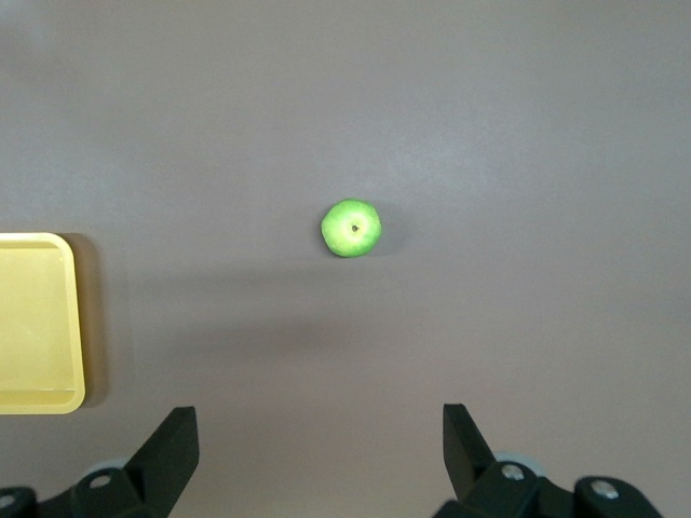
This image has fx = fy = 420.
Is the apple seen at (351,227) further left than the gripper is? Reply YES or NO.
NO
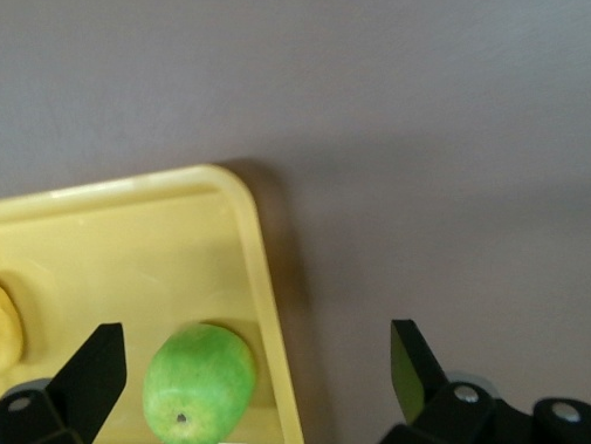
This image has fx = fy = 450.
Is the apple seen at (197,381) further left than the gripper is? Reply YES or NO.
YES
